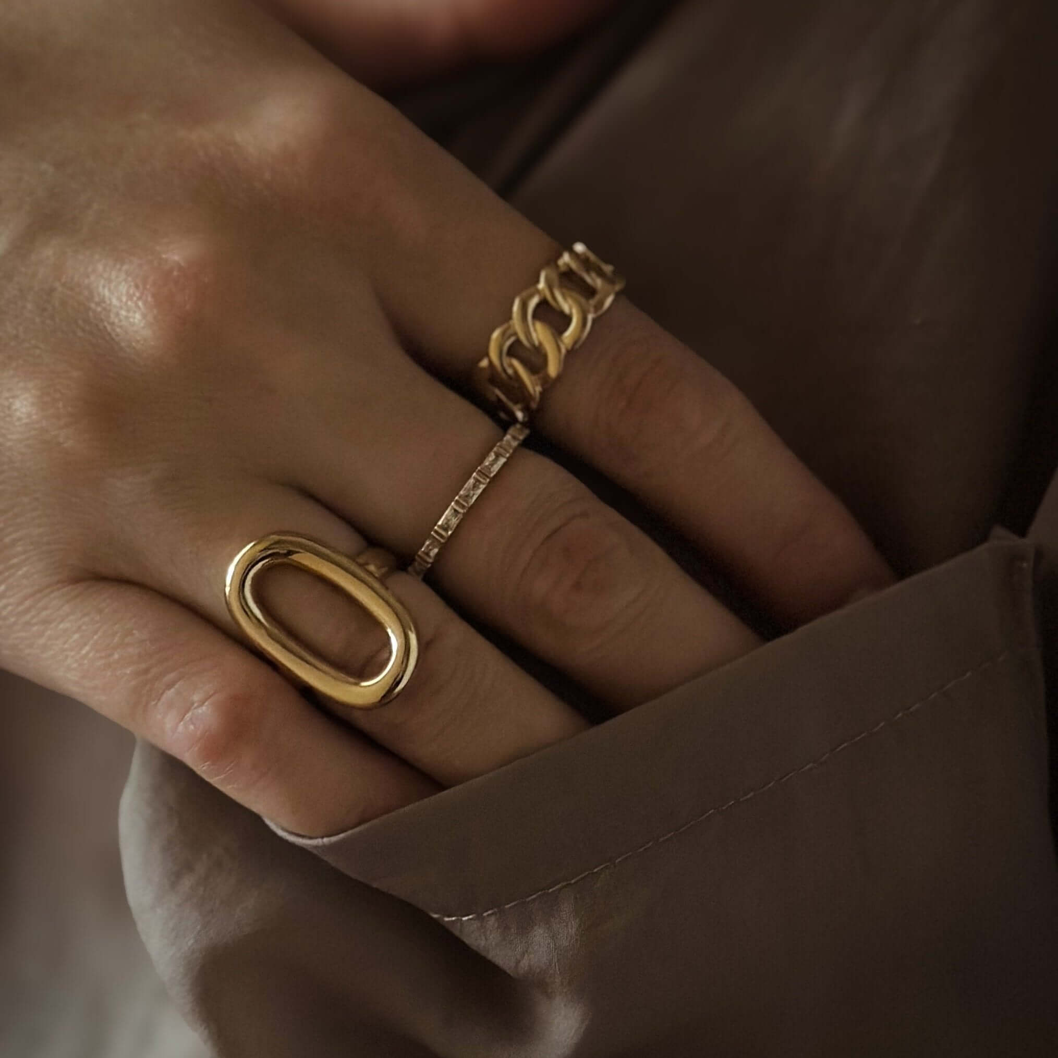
- depth of the gold oval statement ring seen at 348,583: 165 millimeters.
- camera range to the spot at pixel 52,22: 191 millimeters.
- the spot at pixel 52,22 to the gold oval statement ring seen at 348,583 dist: 82 millimeters.
- true distance the spot at pixel 776,457 to the spot at pixel 784,501: 5 millimeters.
- camera range to the spot at pixel 807,768: 163 millimeters.
